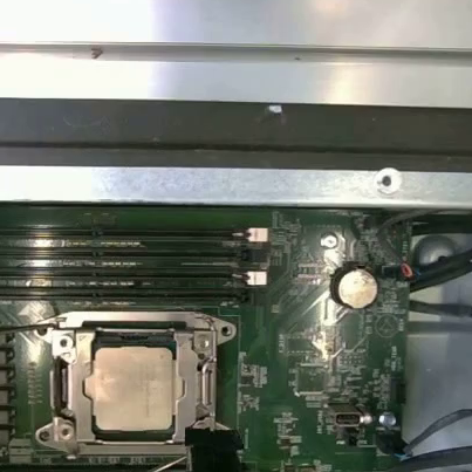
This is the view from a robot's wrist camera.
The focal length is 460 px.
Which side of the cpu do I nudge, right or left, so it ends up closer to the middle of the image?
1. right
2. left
2
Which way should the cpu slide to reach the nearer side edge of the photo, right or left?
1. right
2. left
2
